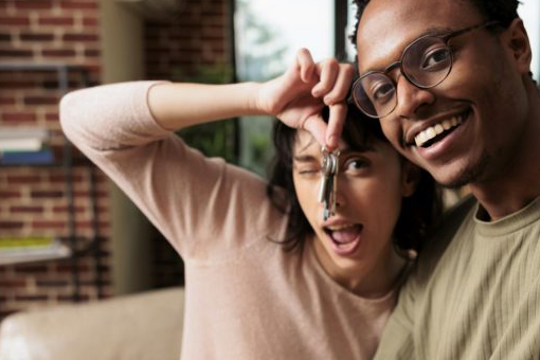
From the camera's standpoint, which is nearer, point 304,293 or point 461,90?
point 461,90

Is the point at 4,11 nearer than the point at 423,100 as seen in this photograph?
No

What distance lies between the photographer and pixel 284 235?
4.31ft

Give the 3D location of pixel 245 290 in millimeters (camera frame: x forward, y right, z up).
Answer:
(1270, -46, -206)

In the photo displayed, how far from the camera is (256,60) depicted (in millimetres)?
4871

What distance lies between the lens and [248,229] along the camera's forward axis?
1.32 meters

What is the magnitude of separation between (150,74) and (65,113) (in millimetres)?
3504

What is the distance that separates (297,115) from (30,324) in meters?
1.64

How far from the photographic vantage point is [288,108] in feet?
3.73

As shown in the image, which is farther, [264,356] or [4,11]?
[4,11]

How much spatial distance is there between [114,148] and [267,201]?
0.30 meters

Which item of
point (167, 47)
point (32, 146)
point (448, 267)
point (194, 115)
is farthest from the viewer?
point (167, 47)

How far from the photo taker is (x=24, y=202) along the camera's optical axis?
3.49 meters

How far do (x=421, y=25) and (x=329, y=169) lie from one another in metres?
0.33

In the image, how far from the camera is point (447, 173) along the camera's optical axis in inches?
34.8

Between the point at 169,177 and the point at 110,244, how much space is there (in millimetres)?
2364

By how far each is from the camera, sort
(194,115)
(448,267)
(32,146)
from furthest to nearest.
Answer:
1. (32,146)
2. (194,115)
3. (448,267)

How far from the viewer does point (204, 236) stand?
4.29 ft

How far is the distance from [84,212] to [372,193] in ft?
8.42

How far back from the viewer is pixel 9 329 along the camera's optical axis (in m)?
2.37

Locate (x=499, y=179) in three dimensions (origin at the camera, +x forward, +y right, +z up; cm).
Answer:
(88, 30, 0)

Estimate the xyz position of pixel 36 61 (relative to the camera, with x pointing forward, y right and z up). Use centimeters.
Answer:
(343, -111, 56)

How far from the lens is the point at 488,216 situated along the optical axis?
96 cm
